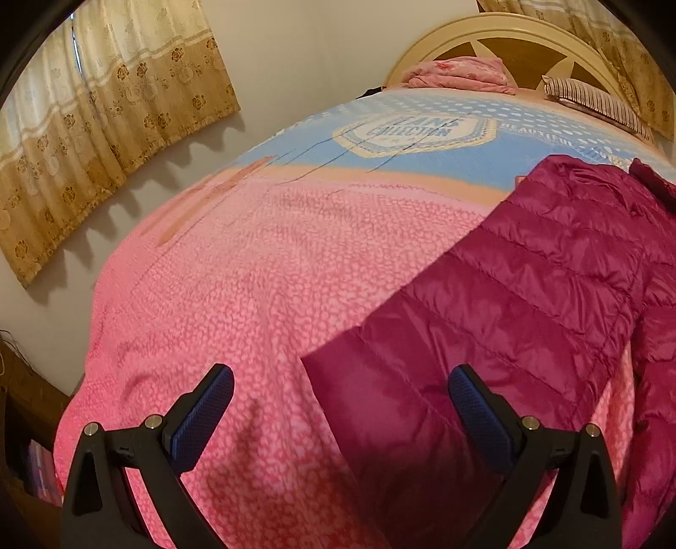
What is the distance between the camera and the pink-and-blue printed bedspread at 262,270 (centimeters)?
21.1cm
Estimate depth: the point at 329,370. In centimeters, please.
13.1cm
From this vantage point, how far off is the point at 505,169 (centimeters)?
25.3cm
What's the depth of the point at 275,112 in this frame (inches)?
54.2in
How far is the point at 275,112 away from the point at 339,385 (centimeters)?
180.3cm
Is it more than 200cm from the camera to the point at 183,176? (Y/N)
N
